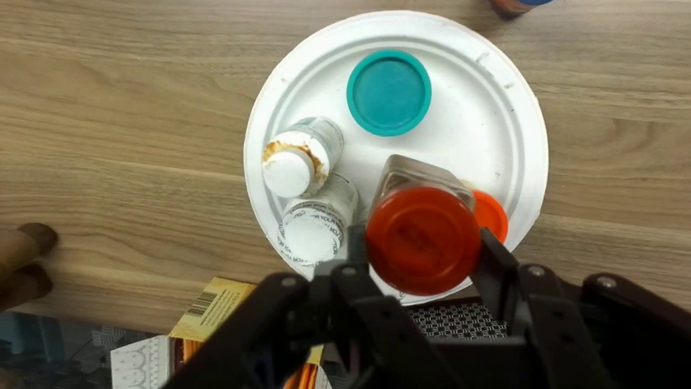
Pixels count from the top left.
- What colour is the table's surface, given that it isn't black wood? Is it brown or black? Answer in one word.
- Brown
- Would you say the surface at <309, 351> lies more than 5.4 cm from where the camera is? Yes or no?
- yes
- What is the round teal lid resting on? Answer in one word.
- Plate
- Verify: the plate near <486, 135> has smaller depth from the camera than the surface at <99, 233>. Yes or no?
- yes
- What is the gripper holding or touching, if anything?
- It appears to be gripping a clear container with a red lid.
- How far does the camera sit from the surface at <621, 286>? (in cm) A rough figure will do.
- approximately 12 cm
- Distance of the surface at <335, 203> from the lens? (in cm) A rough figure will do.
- approximately 25 cm
